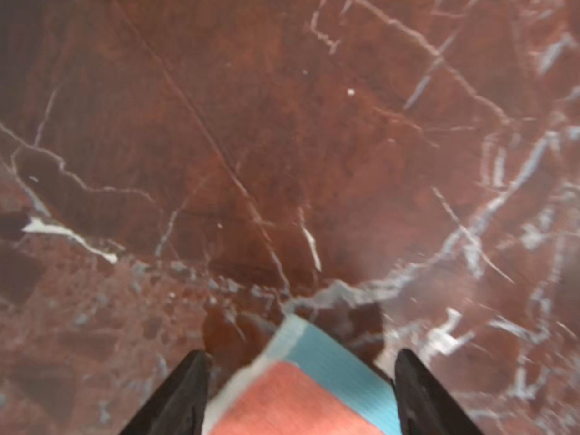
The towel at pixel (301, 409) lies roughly 0.7 inches from the fingertips.
